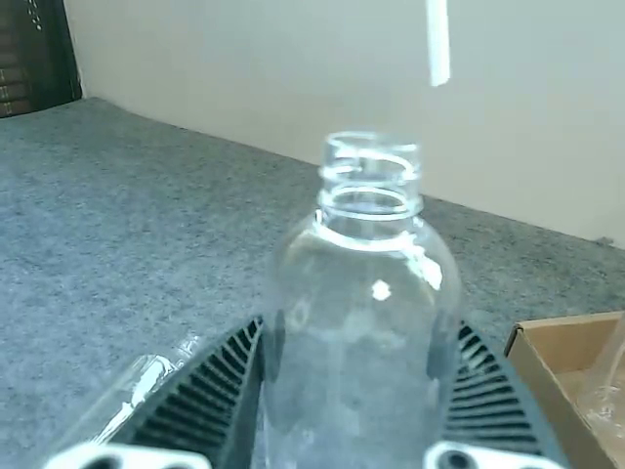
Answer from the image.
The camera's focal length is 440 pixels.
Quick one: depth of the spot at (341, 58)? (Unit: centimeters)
The spot at (341, 58) is at a depth of 45.5 cm.
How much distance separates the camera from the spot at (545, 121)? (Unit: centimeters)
The distance between the lens and the spot at (545, 121) is 38.5 cm.
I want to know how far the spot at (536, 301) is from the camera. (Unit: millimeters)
From where the picture was taken, the spot at (536, 301) is about 330 mm away.
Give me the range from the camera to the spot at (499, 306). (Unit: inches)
The camera sees the spot at (499, 306) at a depth of 12.7 in.
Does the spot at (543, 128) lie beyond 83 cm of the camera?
nope
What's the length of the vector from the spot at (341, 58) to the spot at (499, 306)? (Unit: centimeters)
The distance from the spot at (341, 58) to the spot at (499, 306) is 29.1 cm.
